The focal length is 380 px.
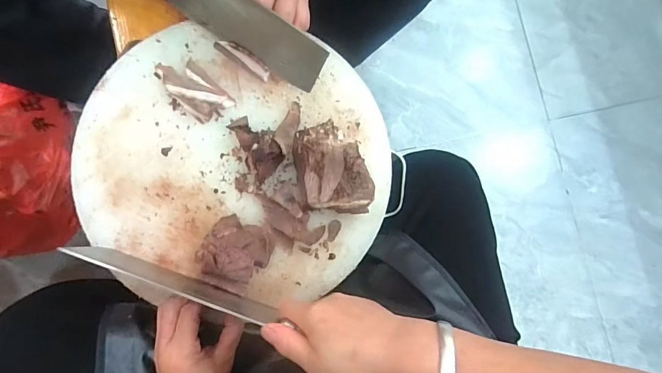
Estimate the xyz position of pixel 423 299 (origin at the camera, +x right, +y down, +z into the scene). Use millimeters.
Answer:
(94, 115, 387)

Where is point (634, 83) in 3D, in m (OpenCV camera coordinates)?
(0.785, -0.265, 0.983)

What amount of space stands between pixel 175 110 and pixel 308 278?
0.825 ft

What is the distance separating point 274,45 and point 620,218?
96.2 centimetres

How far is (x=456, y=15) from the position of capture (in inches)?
38.96

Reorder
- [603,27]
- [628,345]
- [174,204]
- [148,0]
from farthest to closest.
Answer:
[603,27], [628,345], [148,0], [174,204]

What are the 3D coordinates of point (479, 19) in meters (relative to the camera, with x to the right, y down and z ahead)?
(0.390, -0.438, 0.998)

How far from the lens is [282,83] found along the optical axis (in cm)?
46.6

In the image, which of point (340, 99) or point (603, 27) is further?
point (603, 27)

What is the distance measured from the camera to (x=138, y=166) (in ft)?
1.426

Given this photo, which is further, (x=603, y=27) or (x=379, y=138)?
(x=603, y=27)

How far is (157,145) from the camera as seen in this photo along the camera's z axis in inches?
17.26

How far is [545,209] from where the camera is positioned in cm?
95.6

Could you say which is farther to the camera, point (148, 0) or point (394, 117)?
point (394, 117)

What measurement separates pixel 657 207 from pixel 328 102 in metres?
0.967

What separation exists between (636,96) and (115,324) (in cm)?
122.5

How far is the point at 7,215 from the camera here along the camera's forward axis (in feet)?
2.336

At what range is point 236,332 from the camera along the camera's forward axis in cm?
39.1

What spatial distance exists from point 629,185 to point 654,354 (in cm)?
40.5

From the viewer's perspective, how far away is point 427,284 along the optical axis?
0.397 m

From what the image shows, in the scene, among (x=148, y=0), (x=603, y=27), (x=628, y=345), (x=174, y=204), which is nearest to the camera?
(x=174, y=204)

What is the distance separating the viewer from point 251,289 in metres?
0.433

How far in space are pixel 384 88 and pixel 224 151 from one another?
609mm
